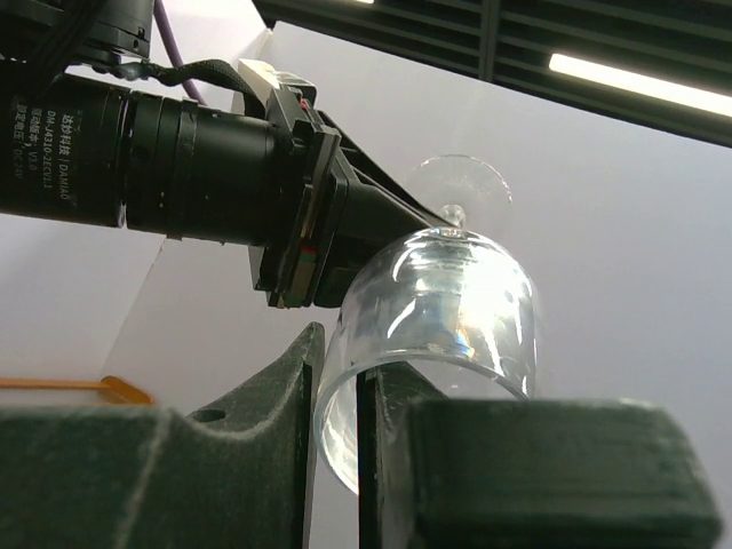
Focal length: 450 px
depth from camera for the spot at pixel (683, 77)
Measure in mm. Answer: Looks like 1929 mm.
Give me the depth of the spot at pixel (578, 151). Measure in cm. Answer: Its depth is about 66.0 cm.
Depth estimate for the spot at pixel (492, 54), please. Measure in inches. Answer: That's 88.2 in.
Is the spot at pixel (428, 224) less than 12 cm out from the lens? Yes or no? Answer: no
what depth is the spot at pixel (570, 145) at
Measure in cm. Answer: It's 66.3 cm away.
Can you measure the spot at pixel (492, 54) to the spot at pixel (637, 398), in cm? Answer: Roughly 211.1 cm in a straight line.
